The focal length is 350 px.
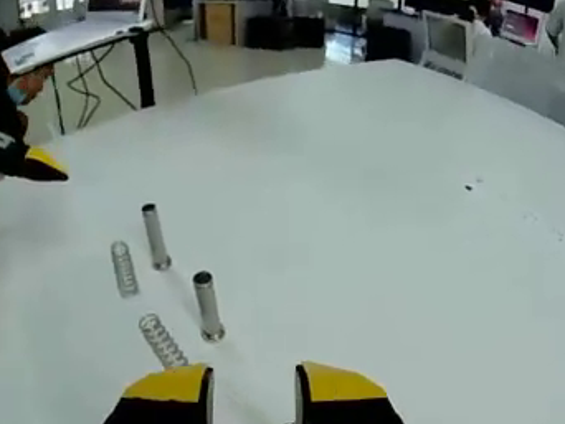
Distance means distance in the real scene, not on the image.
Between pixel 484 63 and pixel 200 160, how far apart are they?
0.91 m

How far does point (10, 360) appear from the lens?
184mm

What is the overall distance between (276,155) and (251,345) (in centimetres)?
27.5

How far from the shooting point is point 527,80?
2.514ft

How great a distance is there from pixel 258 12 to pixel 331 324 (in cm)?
513.5

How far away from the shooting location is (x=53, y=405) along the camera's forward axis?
6.54 inches

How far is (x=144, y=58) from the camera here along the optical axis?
0.75 metres

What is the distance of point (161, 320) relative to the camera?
0.765ft

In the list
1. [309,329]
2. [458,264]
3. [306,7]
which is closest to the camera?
[309,329]

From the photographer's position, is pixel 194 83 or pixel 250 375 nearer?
pixel 250 375

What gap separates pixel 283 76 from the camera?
762mm

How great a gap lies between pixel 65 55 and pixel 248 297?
19.14 inches

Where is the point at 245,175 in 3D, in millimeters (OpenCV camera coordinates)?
(-43, -42, 402)

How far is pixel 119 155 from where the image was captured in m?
0.44

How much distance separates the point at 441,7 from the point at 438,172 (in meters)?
4.87

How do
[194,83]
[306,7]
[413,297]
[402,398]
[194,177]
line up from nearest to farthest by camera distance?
[402,398]
[413,297]
[194,177]
[194,83]
[306,7]

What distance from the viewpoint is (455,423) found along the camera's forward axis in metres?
0.17

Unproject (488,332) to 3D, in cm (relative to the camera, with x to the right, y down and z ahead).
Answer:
(16.5, 9.3, 23.1)

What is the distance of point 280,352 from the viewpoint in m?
0.22

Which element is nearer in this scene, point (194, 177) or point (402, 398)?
point (402, 398)

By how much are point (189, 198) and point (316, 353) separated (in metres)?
0.21

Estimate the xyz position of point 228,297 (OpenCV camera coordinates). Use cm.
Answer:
(-4.0, 6.5, 25.7)
